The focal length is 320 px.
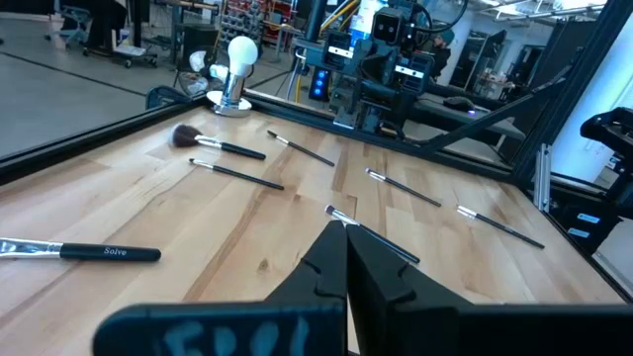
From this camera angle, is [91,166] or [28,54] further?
[28,54]

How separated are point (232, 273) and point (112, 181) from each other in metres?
0.15

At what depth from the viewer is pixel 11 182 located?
0.877 feet

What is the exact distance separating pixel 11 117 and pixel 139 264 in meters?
2.25

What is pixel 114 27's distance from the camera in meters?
3.12

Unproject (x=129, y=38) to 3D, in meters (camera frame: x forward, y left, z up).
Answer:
(3.287, 1.973, 1.481)

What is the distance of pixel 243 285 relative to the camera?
23.8cm

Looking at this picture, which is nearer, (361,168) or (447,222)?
(447,222)

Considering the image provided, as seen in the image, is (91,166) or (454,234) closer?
(91,166)

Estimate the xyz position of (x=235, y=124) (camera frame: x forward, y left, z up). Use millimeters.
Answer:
(456, 119, 81)

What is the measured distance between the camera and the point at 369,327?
7.5cm

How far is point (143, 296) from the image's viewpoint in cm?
21.2

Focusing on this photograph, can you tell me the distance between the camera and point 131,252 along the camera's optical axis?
0.23 m

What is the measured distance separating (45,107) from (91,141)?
218.6 cm

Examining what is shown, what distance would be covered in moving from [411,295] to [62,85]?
2.90 m

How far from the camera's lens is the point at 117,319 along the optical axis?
0.116 feet

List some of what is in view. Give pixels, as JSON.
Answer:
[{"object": "light bulb", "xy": [238, 59]}]

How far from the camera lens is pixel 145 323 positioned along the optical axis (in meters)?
0.04
